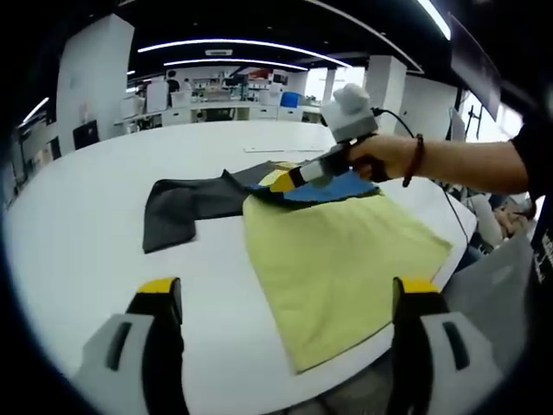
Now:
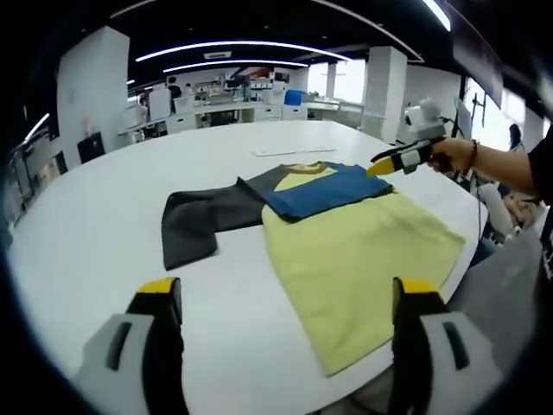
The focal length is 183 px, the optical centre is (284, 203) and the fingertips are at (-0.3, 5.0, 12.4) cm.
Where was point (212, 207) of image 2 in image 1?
[196, 196]
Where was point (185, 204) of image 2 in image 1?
[169, 191]
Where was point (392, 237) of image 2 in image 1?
[375, 237]
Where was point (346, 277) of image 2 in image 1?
[323, 273]
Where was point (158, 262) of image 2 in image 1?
[138, 244]
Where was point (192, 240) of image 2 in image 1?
[172, 226]
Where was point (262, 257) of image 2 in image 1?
[239, 247]
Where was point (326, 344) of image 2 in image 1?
[297, 339]
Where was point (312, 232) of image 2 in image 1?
[292, 226]
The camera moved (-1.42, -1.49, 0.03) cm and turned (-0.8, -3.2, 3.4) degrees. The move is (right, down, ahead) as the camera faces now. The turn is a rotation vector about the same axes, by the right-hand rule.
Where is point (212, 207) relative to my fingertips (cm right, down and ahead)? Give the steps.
Match in image 1: (196, 196)
Lens distortion: small
With the camera's turn undone = (196, 196) rotated by (0.8, 3.2, -3.4) degrees = (208, 198)
Shift in y = 198 - 207 = -9 px, too small to triangulate
Depth by eye ~ 31.3 cm
Right of the camera ~ -13.0 cm
Down from the camera ~ 0.7 cm
Offset = (right, down, depth) - fingertips = (-13.0, 0.7, 31.3) - (-0.3, 5.0, 12.4) = (-12.7, -4.3, 18.9) cm
If I closed now, would that point be between the fingertips? no
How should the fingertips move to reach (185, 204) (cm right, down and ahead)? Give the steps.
Match in image 1: (169, 191)
Lens distortion: too large to triangulate
Depth by eye ~ 28.9 cm
Right of the camera ~ -17.6 cm
Down from the camera ~ 0.1 cm
Offset = (right, down, depth) - fingertips = (-17.6, 0.1, 28.9) - (-0.3, 5.0, 12.4) = (-17.3, -4.9, 16.5) cm
If I closed now, would that point be between the fingertips? no
